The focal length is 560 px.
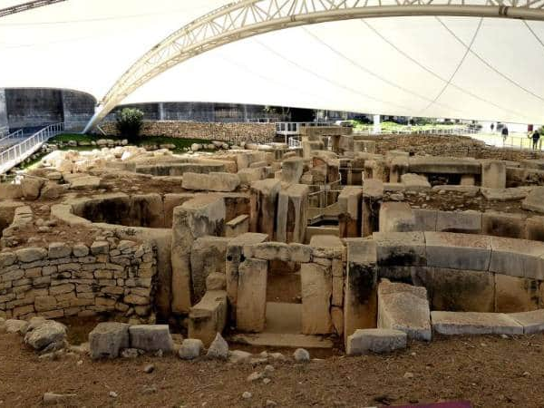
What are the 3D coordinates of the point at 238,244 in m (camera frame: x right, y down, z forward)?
(-0.47, 0.55, 7.71)

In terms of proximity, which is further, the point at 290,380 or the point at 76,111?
the point at 76,111

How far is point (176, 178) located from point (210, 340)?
6.26 meters

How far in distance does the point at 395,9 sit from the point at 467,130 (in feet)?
70.9

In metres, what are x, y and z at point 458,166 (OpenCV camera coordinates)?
(4.52, -0.91, 13.55)

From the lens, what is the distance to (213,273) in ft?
27.1

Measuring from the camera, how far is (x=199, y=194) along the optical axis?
34.3 ft

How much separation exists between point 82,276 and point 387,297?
4.30m

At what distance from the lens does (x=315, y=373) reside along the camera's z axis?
451 cm

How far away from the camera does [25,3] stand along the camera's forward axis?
51.3 ft

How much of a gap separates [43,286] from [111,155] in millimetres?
14254

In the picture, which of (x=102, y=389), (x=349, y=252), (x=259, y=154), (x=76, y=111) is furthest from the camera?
(x=76, y=111)

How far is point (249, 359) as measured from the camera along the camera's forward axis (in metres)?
4.84

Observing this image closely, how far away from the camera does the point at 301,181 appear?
15645 millimetres

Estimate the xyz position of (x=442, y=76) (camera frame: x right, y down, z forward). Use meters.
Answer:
(6.35, -4.73, 20.79)

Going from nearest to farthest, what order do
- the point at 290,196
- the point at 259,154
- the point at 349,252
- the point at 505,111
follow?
1. the point at 349,252
2. the point at 290,196
3. the point at 259,154
4. the point at 505,111

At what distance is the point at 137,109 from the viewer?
34764 millimetres

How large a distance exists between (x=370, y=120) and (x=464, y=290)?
40783 mm

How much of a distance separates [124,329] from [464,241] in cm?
446

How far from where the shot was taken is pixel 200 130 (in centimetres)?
3411

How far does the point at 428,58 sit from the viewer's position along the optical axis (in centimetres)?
1979

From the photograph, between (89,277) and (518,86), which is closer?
(89,277)

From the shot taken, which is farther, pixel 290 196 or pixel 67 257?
pixel 290 196
